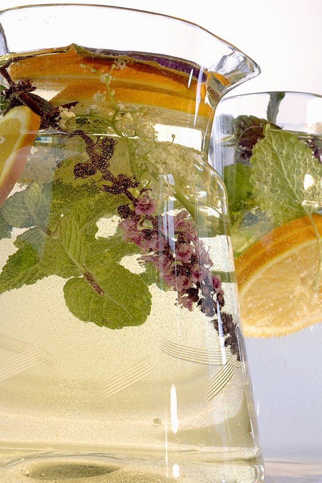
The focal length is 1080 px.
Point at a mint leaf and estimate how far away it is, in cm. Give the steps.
Position in the image: (113, 299)
Opposite edges: (64, 291), (150, 301)
Apparent span = sqrt((150 - 64)**2 + (301 - 291)**2) = 87 px
Actual span ~ 3.1 cm
Distance = focal length * actual span / apparent span = 1080 * 3.1 / 87 = 38.5 cm
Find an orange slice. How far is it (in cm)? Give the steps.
Position in the image: (123, 81)
Opposite edges: (10, 67), (227, 84)
Apparent span = sqrt((227 - 10)**2 + (84 - 67)**2) = 218 px
Actual span ~ 8.1 cm
Distance = focal length * actual span / apparent span = 1080 * 8.1 / 218 = 40.1 cm
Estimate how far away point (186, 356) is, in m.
0.39
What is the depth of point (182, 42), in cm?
41.5
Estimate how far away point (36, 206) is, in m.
0.39
